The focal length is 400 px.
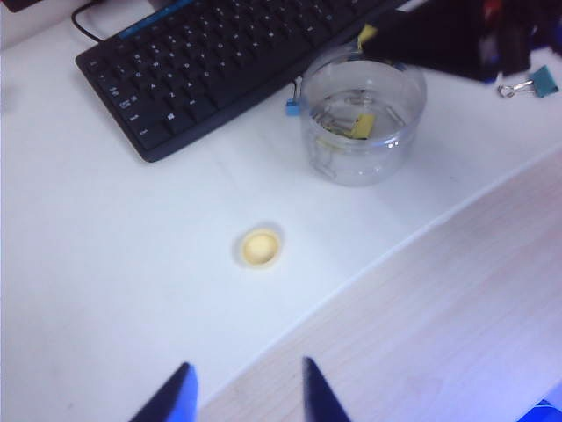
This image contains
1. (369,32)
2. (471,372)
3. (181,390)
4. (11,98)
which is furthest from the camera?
(11,98)

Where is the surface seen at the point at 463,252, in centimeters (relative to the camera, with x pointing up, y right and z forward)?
(-3.9, 16.6, 38.1)

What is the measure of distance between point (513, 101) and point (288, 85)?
214 millimetres

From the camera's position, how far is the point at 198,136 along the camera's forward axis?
0.378 meters

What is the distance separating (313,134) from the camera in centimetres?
31.7

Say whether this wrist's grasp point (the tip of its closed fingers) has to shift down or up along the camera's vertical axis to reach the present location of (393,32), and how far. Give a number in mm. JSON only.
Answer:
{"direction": "up", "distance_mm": 144}

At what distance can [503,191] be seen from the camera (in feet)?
1.320

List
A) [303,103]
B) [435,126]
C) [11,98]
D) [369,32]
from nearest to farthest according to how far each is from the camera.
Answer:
[369,32] → [303,103] → [435,126] → [11,98]

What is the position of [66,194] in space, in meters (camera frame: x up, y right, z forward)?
(0.016, -0.206, 0.372)

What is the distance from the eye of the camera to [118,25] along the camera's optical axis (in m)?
0.461

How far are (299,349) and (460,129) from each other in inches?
9.75

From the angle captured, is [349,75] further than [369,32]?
Yes

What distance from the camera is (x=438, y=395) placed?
333mm

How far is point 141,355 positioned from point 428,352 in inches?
9.36

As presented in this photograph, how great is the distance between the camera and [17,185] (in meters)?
0.381

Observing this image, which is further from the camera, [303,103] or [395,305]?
[395,305]

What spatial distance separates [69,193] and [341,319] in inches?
10.88

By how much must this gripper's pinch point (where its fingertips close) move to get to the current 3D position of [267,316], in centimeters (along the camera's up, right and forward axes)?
(-4.4, -0.7, 21.8)

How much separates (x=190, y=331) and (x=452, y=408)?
22.3 cm

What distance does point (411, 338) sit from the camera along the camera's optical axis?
353mm

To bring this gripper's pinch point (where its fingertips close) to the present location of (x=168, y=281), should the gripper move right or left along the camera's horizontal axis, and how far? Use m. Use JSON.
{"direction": "left", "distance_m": 0.090}

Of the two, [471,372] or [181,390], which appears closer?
[181,390]

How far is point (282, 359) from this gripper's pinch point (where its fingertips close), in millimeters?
275

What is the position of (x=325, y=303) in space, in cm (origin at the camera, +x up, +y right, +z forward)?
(-7.2, 2.9, 31.4)

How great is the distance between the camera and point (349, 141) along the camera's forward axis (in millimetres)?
295

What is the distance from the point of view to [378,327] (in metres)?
0.359

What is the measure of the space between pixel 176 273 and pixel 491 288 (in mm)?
281
